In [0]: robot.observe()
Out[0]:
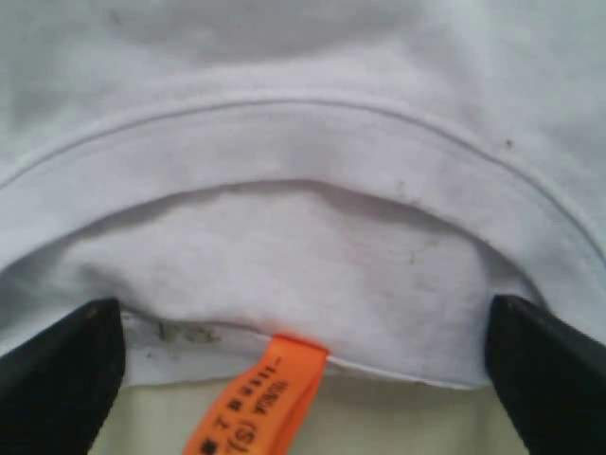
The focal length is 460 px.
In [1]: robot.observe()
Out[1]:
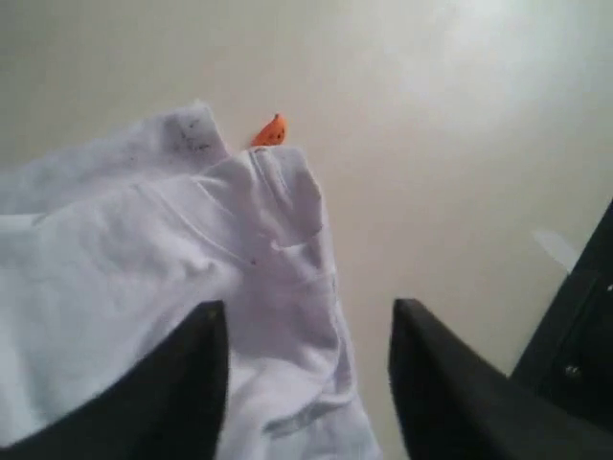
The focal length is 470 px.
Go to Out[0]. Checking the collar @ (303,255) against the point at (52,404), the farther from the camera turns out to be the collar @ (303,255).
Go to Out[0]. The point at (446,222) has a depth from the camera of 10.9 cm.
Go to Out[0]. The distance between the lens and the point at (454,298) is 11.4 cm.
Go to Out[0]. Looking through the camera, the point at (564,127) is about 10.7 cm away.
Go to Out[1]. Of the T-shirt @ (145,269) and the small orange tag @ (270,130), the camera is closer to the T-shirt.
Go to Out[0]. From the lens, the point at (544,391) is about 9.5 cm away.
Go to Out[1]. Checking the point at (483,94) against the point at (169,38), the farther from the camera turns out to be the point at (483,94).
